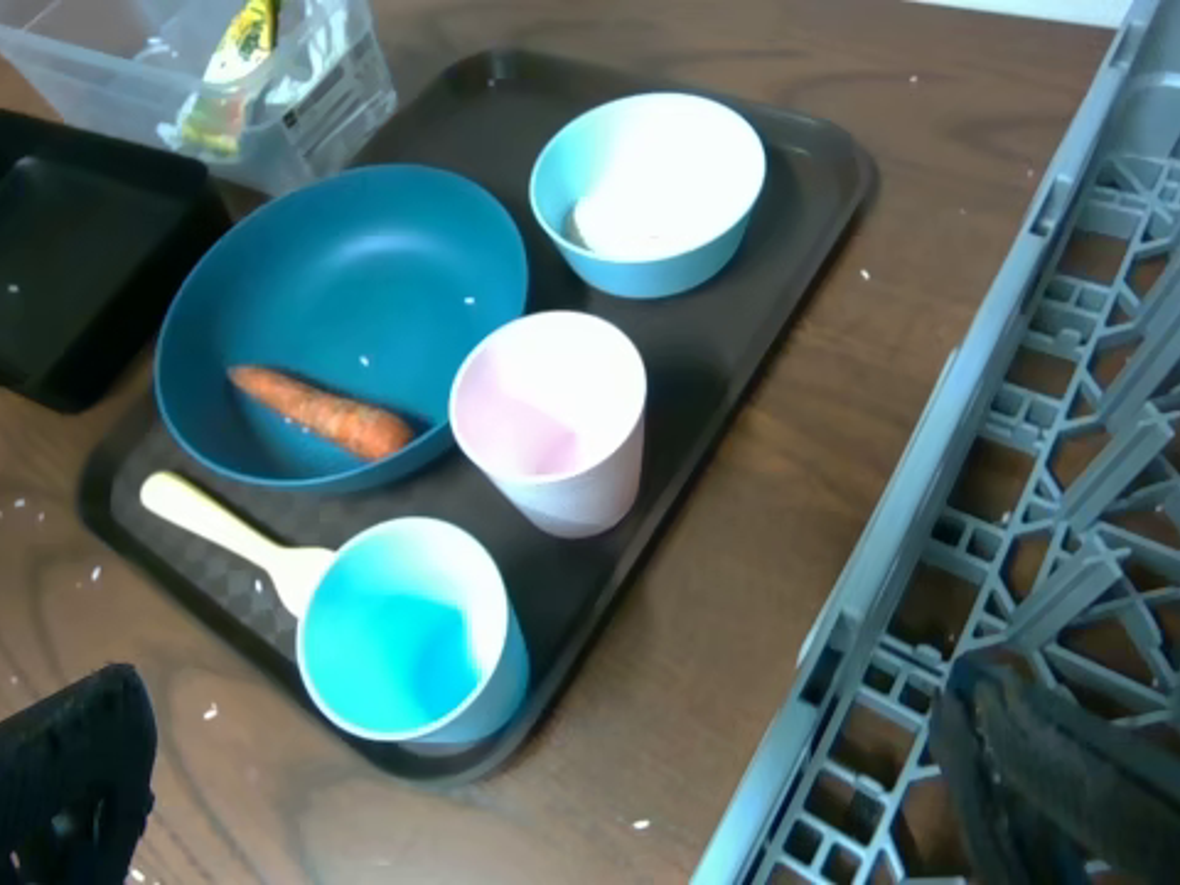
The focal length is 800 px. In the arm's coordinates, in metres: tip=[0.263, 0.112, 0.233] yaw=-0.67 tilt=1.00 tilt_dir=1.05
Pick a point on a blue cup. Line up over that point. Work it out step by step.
Blue cup: pixel (414, 660)
Spot straight below the gripper: (678, 870)
Offset right in the image ≈ -0.101 m
Offset up in the image ≈ 0.078 m
Image right, in the arm's axes = (cos(yaw), sin(yaw)) = (cos(-0.67), sin(-0.67)) = (0.784, -0.621)
Image up, in the arm's axes = (-sin(yaw), cos(yaw)) = (0.621, 0.784)
Move = offset right × image right + offset up × image up = -0.101 × (0.784, -0.621) + 0.078 × (0.621, 0.784) = (-0.031, 0.124) m
New position = tip + move = (0.263, 0.112) + (-0.031, 0.124) = (0.232, 0.236) m
Distance to move = √((-0.031)² + 0.124²) = 0.128 m
Lined up already (within 0.02 m)? 0.128 ≥ 0.02, so no
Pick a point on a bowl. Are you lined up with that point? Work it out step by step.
Bowl: pixel (347, 293)
Spot straight below the gripper: (678, 870)
Offset right in the image ≈ -0.163 m
Offset up in the image ≈ 0.299 m
Image right, in the arm's axes = (cos(yaw), sin(yaw)) = (cos(-0.67), sin(-0.67)) = (0.784, -0.621)
Image up, in the arm's axes = (-sin(yaw), cos(yaw)) = (0.621, 0.784)
Move = offset right × image right + offset up × image up = -0.163 × (0.784, -0.621) + 0.299 × (0.621, 0.784) = (0.058, 0.336) m
New position = tip + move = (0.263, 0.112) + (0.058, 0.336) = (0.321, 0.448) m
Distance to move = √(0.058² + 0.336²) = 0.341 m
Lined up (within 0.02 m)? 0.341 ≥ 0.02, so no
